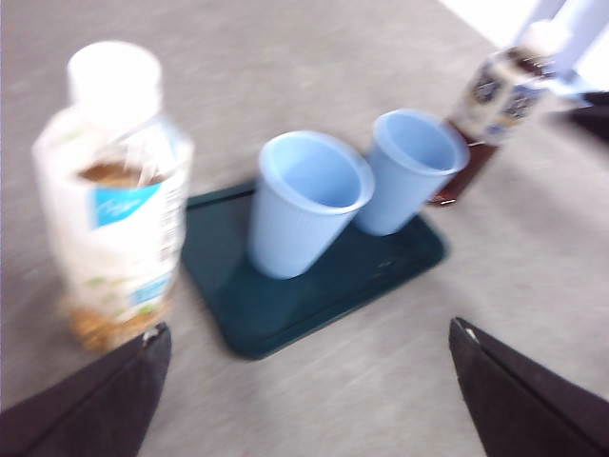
[request] how far do I still have to push forward to be even with the bottle @ column 510, row 81
(A) 30 centimetres
(B) 21 centimetres
[reply] (A) 30 centimetres
[request] Where is the bottle @ column 510, row 81 left-right relative to the gripper fingers, and how far?
(A) 18 centimetres to the left
(B) 18 centimetres to the right
[reply] (B) 18 centimetres to the right
